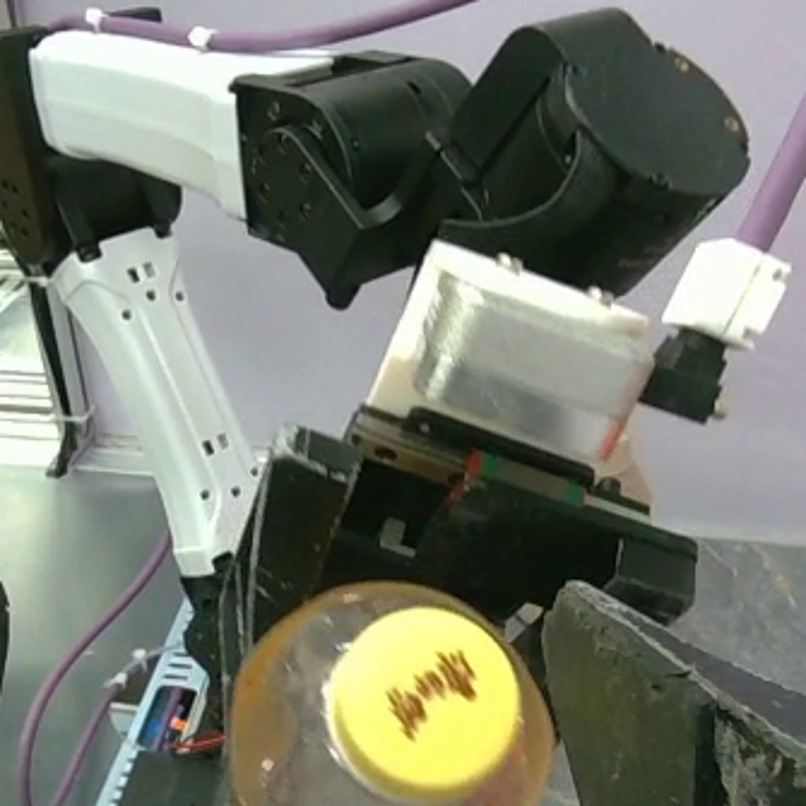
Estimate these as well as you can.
Q: In the real world, how wide is the yellow cap? Answer in mm.
A: 30
Q: Depth reading at the bottle at x=390, y=730? Answer in mm.
A: 149
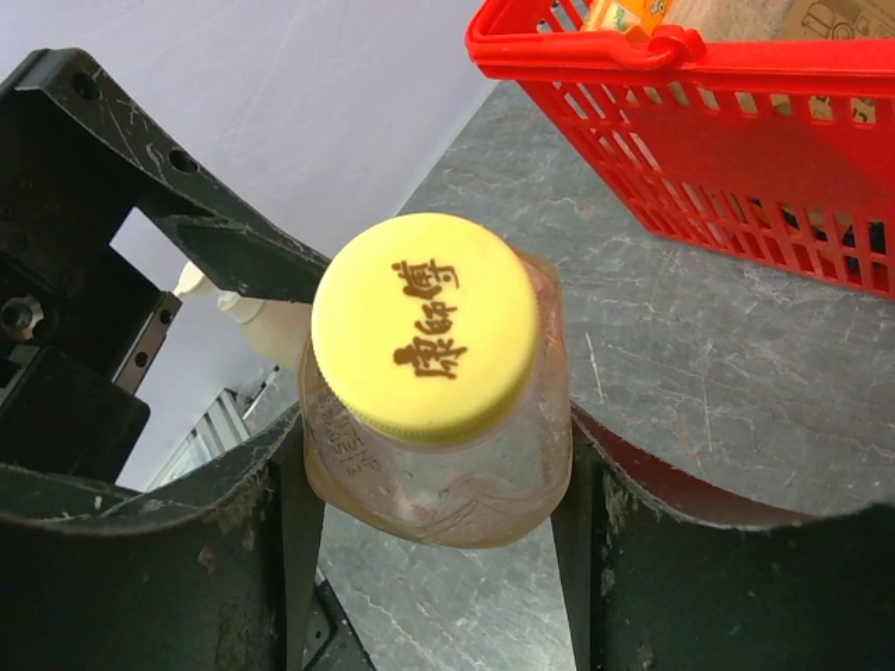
Q: Depth reading at the bottle at x=434, y=380? Answer in mm.
A: 66
